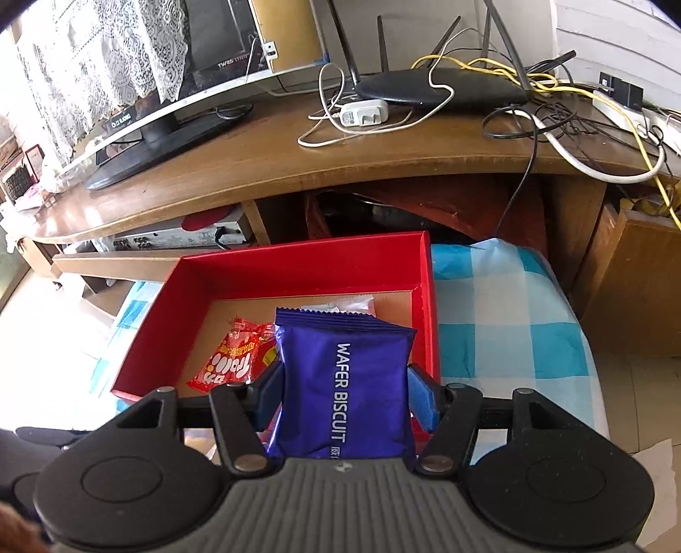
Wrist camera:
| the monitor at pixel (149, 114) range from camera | 457 mm |
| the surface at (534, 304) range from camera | 269 mm |
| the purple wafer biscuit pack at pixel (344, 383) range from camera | 132 mm |
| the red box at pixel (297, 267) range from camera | 331 mm |
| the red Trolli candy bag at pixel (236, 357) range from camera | 296 mm |
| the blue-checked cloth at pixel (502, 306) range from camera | 281 mm |
